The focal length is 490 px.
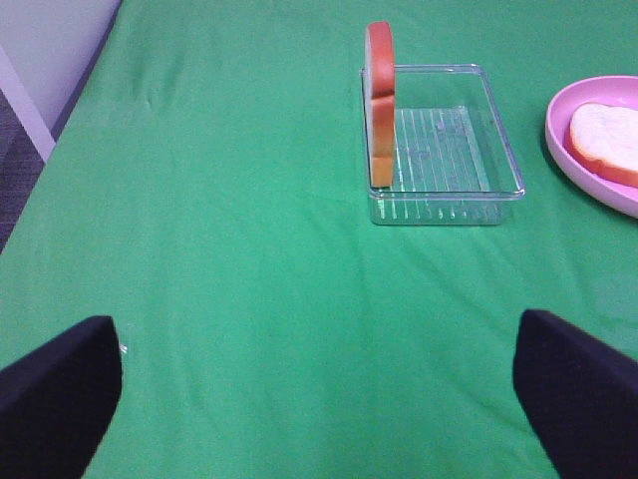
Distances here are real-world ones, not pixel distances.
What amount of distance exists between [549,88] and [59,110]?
586 mm

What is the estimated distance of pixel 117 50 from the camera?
0.65m

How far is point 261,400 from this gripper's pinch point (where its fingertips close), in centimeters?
26.0

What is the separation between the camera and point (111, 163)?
516 millimetres

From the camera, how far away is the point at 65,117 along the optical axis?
1.946 feet

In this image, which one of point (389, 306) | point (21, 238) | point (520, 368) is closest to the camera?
point (520, 368)

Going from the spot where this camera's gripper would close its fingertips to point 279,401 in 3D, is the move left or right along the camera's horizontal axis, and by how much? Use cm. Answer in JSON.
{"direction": "left", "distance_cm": 2.7}

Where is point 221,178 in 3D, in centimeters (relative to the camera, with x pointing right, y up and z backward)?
(-9.7, 4.0, -50.1)

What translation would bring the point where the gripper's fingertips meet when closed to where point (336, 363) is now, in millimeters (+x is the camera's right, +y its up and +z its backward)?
(15, -79, -254)

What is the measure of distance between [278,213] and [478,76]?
0.872 ft

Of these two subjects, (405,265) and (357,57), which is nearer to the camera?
(405,265)

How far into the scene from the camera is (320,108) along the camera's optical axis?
574 mm

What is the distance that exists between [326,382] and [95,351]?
0.918 ft

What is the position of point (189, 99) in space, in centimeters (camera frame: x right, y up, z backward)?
(-15.1, 14.0, -58.6)

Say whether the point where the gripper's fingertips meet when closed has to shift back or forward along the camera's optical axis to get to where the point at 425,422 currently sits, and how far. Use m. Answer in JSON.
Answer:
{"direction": "forward", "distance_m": 0.226}

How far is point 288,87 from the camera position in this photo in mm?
599

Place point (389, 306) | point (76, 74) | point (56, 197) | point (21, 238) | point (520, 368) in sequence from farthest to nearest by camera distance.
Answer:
point (76, 74), point (56, 197), point (21, 238), point (389, 306), point (520, 368)

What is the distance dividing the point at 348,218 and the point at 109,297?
22.0 centimetres

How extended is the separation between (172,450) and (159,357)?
70 mm

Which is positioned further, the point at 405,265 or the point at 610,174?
the point at 610,174

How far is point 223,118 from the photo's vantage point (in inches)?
22.15

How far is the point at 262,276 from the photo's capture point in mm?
424

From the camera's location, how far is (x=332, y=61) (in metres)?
0.64

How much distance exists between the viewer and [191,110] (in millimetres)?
572

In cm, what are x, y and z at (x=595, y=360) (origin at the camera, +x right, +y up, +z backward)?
(5.2, -2.7, -9.2)

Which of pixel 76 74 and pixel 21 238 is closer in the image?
pixel 21 238
